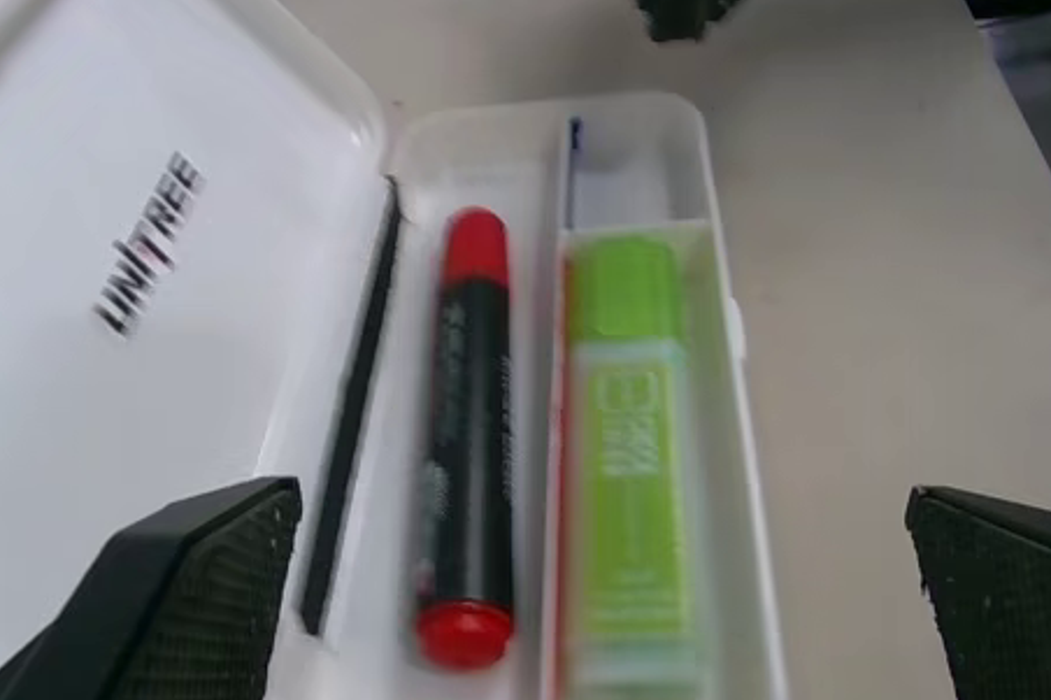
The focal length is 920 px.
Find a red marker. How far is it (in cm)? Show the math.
Location: (461, 463)
Edges: (426, 439), (510, 439)
Size in the image = 510 - 426 = 84 px
True size ≈ 1.7 cm
Distance = focal length * true size / size in the image = 920 * 1.7 / 84 = 18.6 cm
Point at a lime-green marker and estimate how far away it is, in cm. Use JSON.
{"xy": [631, 468], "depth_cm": 17.7}
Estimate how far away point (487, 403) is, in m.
0.19
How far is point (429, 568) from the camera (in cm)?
16.8
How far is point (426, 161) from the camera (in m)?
0.26
